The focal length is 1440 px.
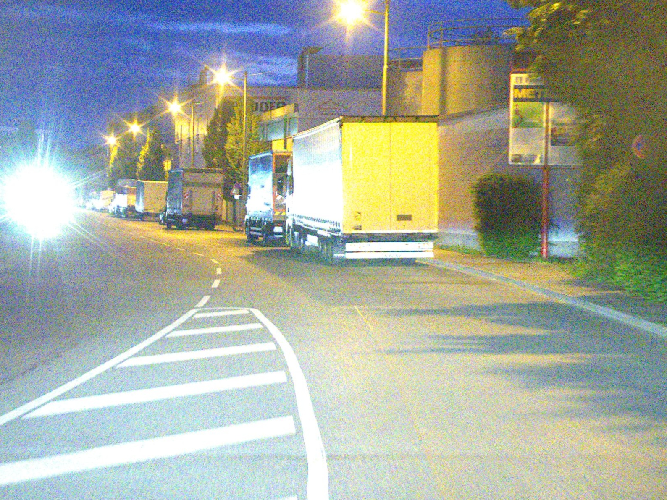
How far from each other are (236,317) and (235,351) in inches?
189

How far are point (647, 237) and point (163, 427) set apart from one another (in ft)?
49.9

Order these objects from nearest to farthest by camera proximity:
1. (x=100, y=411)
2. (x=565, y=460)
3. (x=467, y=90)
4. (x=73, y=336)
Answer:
(x=565, y=460), (x=100, y=411), (x=73, y=336), (x=467, y=90)

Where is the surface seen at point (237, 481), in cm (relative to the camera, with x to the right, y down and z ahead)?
(-55, 132, 823)

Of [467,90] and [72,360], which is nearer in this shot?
[72,360]

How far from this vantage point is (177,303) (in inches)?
918

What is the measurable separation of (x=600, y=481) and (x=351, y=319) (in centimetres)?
1186

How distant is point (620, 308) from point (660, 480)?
12.9 metres

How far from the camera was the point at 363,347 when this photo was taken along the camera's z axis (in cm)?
1622

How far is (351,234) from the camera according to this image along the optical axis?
132 feet

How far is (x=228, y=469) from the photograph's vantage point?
848 centimetres

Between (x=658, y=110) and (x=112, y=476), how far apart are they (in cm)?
1508

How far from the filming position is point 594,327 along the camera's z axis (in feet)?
62.4

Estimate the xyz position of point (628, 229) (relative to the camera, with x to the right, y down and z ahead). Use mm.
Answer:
(5884, -408, 28729)

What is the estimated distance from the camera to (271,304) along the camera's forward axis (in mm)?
22922

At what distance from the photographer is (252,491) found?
7868 mm

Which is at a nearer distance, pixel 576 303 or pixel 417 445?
pixel 417 445

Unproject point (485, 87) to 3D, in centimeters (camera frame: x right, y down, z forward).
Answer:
(610, -651, 5785)

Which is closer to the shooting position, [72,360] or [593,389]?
[593,389]

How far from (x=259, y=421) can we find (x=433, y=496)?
9.48 feet

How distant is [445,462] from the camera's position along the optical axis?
8939 mm

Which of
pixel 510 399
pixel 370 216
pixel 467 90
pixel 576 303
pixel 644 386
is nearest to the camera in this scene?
pixel 510 399

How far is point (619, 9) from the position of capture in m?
23.0
